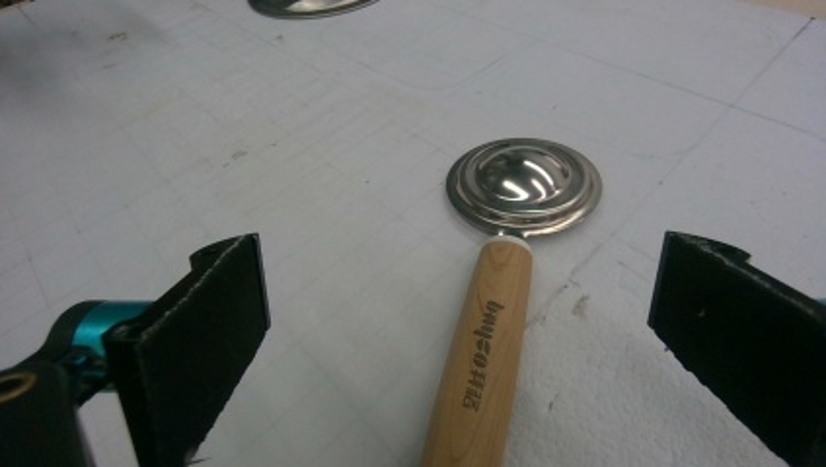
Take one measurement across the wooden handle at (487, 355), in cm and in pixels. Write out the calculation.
Actual size ≈ 2.1 cm
Opposite edges: (451, 348), (516, 362)
Apparent size = √((516 − 451)² + (362 − 348)²) = 66 px
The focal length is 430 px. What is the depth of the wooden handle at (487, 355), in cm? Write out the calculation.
Depth = focal length × actual size / apparent size = 430 × 2.1 / 66 = 13.7 cm
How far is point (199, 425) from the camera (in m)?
0.07
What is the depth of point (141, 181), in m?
0.24
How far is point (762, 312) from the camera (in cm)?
6.5
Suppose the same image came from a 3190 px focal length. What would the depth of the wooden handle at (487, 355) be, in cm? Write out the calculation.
Depth = focal length × actual size / apparent size = 3190 × 2.1 / 66 = 101.5 cm
